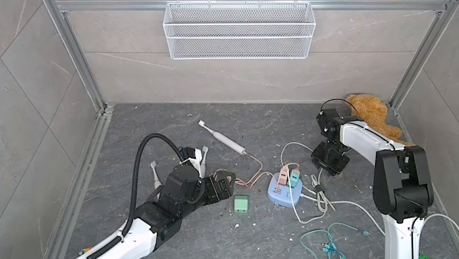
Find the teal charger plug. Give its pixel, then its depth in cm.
(295, 175), 93.6 cm
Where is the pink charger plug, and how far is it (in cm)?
(283, 175), 93.6 cm
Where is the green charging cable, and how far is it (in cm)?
(352, 226), 91.3 cm
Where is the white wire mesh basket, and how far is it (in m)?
(258, 35), 0.900 m
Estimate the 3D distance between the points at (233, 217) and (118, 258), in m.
0.48
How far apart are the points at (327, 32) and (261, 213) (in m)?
0.63
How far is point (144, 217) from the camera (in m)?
0.59
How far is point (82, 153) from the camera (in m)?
1.15
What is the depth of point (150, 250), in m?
0.57
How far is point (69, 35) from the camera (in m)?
1.00
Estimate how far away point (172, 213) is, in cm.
63.4
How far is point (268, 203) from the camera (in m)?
0.96
